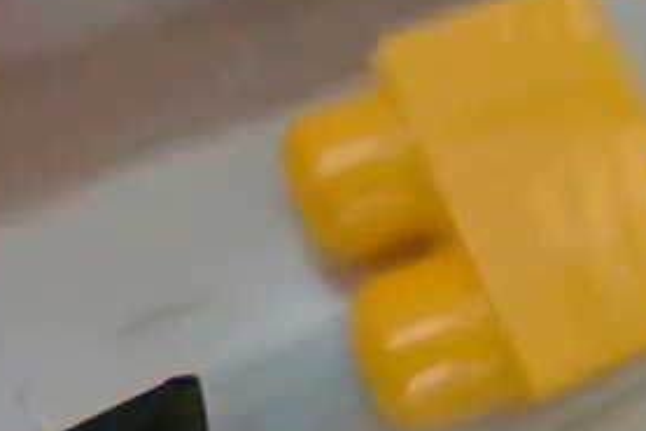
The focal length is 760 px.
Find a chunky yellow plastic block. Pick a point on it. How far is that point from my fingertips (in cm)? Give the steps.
Where the fingertips would meet: pixel (490, 414), depth ≈ 11.0 cm
Chunky yellow plastic block: pixel (495, 166), depth ≈ 12.5 cm
Ahead = object depth - fingertip depth = 12.5 - 11.0 = 1.5 cm
Right of the fingertips ≈ 0.2 cm
Down from the fingertips ≈ -3.8 cm
Distance = √(ahead² + right² + down²) = √(1.5² + 0.2² + (-3.8)²) = 4.1 cm
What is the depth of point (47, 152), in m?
0.152
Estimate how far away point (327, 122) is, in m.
0.133
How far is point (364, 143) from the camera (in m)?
0.130
